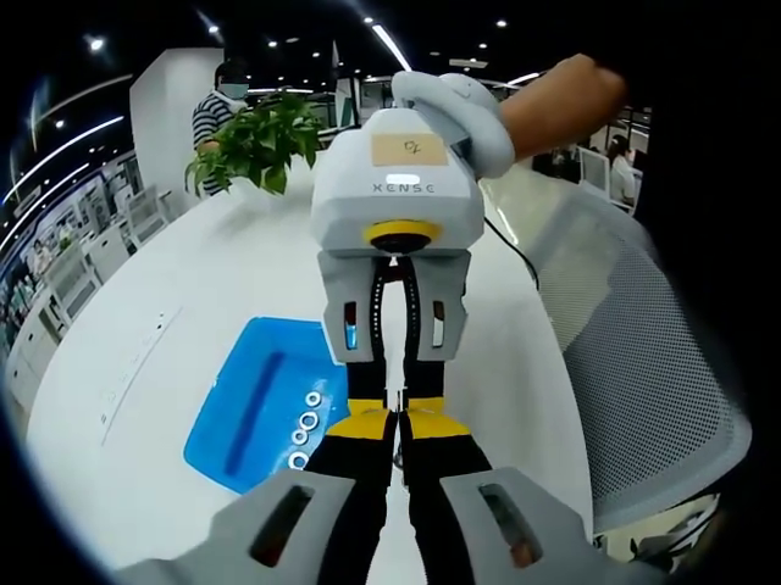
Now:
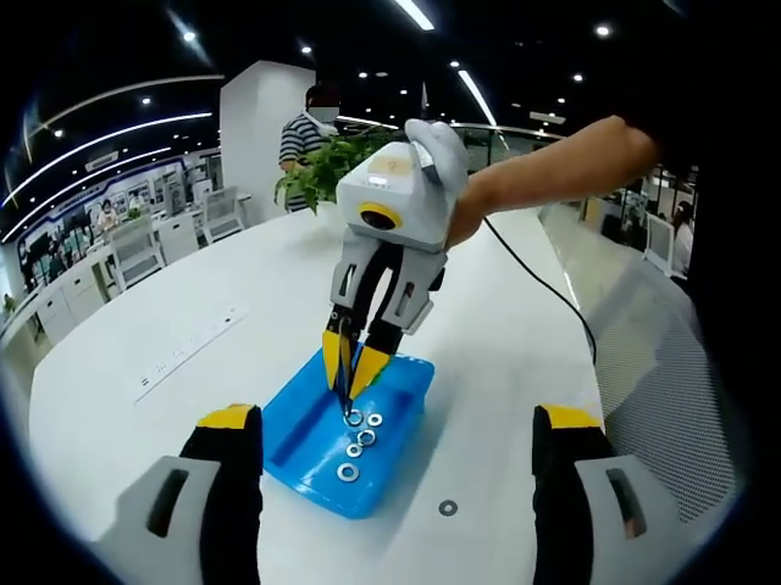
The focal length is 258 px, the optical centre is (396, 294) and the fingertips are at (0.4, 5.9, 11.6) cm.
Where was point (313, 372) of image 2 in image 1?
[242, 356]
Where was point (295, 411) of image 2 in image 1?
[235, 407]
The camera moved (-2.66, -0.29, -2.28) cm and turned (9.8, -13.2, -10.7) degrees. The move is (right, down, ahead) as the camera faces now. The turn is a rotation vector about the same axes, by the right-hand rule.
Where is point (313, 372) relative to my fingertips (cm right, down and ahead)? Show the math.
Same point in image 1: (242, 356)
Lens distortion: too large to triangulate
Depth ≈ 25.0 cm
Right of the camera ≈ -8.7 cm
Down from the camera ≈ 8.1 cm
Offset = (right, down, depth) - fingertips = (-8.7, 8.1, 25.0) - (0.4, 5.9, 11.6) = (-9.1, 2.2, 13.4) cm
Would closing now pinch that exact spot? no
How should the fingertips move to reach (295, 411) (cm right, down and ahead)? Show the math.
Same point in image 1: (235, 407)
Lens distortion: too large to triangulate
Depth ≈ 22.7 cm
Right of the camera ≈ -10.1 cm
Down from the camera ≈ 11.8 cm
Offset = (right, down, depth) - fingertips = (-10.1, 11.8, 22.7) - (0.4, 5.9, 11.6) = (-10.5, 5.9, 11.1) cm
Would closing now pinch that exact spot? no
